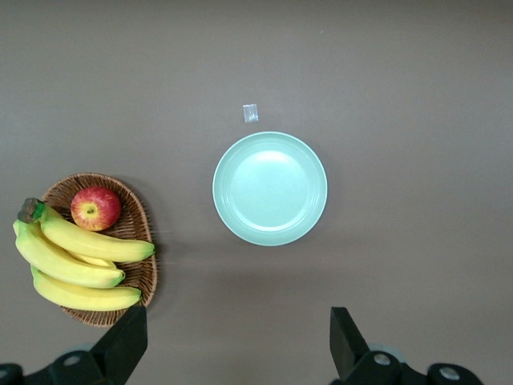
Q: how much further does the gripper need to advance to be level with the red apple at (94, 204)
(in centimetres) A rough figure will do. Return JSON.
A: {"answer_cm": 33}
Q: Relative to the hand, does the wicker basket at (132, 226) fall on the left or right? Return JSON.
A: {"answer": "left"}
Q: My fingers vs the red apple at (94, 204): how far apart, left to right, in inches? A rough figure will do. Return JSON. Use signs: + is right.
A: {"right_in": -10}
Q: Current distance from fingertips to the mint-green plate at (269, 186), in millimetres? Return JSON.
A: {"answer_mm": 399}
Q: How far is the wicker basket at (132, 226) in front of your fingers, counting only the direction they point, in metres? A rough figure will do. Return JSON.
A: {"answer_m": 0.38}
